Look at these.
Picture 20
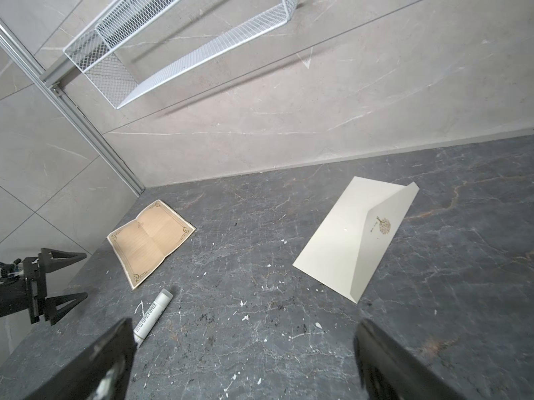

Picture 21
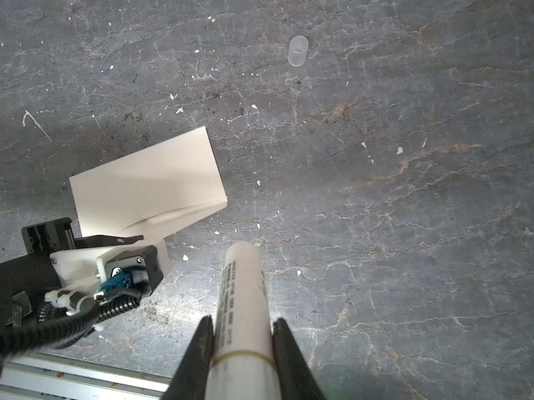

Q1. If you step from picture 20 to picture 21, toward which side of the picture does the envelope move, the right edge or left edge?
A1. left edge

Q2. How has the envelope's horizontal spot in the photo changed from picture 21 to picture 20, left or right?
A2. right

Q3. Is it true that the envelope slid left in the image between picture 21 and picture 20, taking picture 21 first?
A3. no

